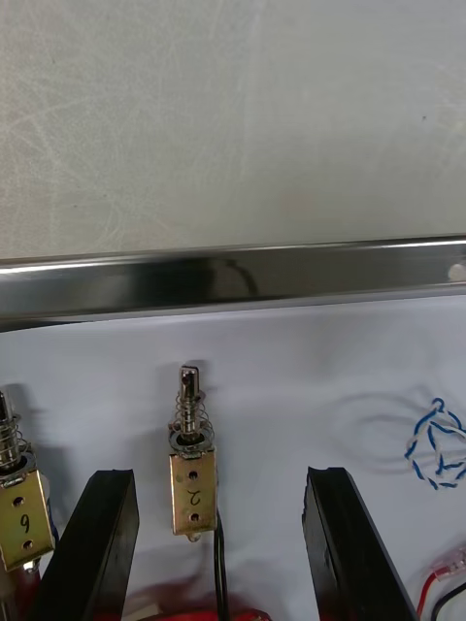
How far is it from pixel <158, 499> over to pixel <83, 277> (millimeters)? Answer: 87 millimeters
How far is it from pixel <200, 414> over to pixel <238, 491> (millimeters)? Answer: 36 millimeters
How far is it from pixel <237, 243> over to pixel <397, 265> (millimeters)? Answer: 44 millimeters
